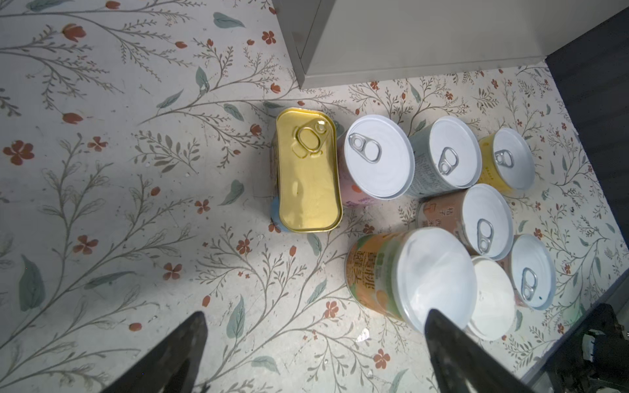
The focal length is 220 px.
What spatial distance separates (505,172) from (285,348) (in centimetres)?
29.7

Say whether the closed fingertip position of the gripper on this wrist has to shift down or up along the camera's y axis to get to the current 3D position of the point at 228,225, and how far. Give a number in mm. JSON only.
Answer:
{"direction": "up", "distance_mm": 26}

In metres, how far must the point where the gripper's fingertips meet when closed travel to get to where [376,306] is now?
0.12

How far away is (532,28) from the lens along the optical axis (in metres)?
0.31

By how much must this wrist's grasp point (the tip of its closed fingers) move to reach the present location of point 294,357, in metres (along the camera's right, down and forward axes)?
(-0.018, 0.086, 0.106)

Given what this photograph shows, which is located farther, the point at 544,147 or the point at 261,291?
the point at 544,147

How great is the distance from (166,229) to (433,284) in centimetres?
21.6

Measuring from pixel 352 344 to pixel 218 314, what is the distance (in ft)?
0.43

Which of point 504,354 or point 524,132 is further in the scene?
point 524,132

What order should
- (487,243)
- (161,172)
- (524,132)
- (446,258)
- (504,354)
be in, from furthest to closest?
(524,132)
(504,354)
(487,243)
(161,172)
(446,258)

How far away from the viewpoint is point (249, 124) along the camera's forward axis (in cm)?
22.7

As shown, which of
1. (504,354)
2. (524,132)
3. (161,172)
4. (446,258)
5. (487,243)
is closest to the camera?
(446,258)

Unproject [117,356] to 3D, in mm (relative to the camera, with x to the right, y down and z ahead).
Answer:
(-144, 109, 161)

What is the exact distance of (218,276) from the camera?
0.19m

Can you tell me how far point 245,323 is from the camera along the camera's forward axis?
19.3 centimetres

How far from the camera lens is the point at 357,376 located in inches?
8.51

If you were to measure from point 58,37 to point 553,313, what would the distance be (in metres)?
0.65

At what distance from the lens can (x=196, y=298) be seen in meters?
0.18

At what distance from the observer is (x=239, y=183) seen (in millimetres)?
213

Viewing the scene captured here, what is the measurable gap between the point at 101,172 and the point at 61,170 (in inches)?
0.96

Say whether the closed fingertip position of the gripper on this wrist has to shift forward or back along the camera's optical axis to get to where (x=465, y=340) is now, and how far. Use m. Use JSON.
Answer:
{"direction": "back", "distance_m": 0.020}

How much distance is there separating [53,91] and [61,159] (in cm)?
5.4

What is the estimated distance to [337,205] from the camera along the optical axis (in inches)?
7.47

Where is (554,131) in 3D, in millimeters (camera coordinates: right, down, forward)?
(468, -119, 431)

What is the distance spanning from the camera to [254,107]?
0.23 meters

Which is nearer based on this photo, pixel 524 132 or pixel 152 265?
pixel 152 265

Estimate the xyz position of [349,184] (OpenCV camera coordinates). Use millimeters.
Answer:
(30, -9, 193)
